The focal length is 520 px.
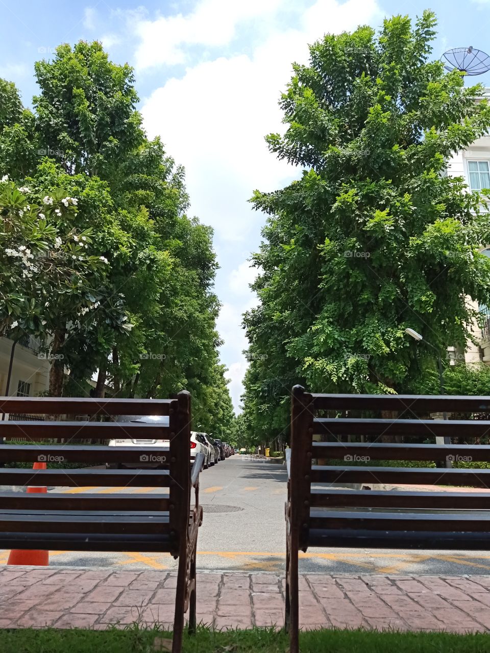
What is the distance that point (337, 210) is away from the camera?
1612cm

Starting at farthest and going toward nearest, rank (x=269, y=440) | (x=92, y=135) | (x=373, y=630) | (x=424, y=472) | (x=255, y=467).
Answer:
(x=269, y=440)
(x=255, y=467)
(x=92, y=135)
(x=373, y=630)
(x=424, y=472)

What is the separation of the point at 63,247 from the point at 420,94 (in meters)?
14.7

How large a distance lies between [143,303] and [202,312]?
12.4 m

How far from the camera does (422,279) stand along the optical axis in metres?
15.7

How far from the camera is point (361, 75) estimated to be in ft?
58.6

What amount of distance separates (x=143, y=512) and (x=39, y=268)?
699 cm

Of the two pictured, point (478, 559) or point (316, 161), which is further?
point (316, 161)

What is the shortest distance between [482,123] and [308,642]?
1866cm

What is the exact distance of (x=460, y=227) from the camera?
16.0m

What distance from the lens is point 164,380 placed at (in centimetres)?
3061

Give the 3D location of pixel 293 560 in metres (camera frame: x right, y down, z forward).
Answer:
(0.23, 1.13, 2.51)

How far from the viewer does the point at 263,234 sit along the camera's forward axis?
29953 mm

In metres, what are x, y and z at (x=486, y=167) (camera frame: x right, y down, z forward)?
(13.68, -9.05, 29.45)

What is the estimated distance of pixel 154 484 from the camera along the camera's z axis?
7.93 feet

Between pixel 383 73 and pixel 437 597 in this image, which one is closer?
pixel 437 597

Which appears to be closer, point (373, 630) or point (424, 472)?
point (424, 472)

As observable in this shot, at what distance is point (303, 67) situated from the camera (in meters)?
19.4

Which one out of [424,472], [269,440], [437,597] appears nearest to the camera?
[424,472]

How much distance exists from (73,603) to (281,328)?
21.0m

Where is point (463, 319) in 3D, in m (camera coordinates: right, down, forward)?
(7.25, -0.23, 17.20)

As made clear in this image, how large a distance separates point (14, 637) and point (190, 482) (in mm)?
1356

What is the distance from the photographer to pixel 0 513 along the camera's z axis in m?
2.71
